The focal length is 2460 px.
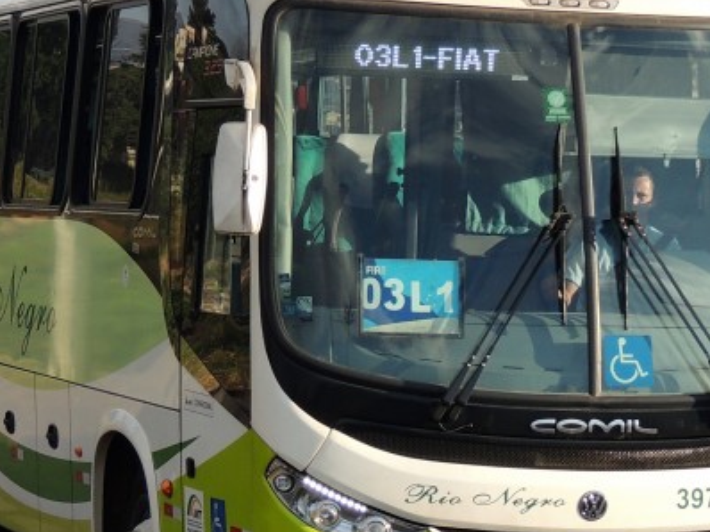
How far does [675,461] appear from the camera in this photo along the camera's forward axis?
812cm

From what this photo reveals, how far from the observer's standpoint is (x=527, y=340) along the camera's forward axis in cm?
816

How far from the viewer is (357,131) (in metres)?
8.38

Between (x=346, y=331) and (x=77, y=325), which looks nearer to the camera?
(x=346, y=331)

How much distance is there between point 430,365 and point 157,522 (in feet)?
5.30

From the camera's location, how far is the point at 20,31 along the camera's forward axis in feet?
38.9

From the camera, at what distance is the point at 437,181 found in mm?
8411

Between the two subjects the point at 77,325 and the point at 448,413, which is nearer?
the point at 448,413

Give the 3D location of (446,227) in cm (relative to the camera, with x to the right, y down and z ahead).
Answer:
(31, -13, 835)

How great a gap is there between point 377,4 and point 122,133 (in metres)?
1.89

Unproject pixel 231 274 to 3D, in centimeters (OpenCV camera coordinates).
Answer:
(-43, 3, 853)

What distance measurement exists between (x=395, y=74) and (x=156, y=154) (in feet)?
4.45

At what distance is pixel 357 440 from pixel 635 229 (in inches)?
47.4

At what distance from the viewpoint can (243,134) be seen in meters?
8.10

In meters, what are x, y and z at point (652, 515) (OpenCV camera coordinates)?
(0.98, 0.82, 8.07)

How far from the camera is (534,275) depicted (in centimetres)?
822

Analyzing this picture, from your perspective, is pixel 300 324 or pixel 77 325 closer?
pixel 300 324

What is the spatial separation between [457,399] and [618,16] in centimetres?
155

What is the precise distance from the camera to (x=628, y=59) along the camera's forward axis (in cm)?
858

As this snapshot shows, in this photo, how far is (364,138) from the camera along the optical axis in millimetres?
8384

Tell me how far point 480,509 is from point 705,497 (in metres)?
0.76
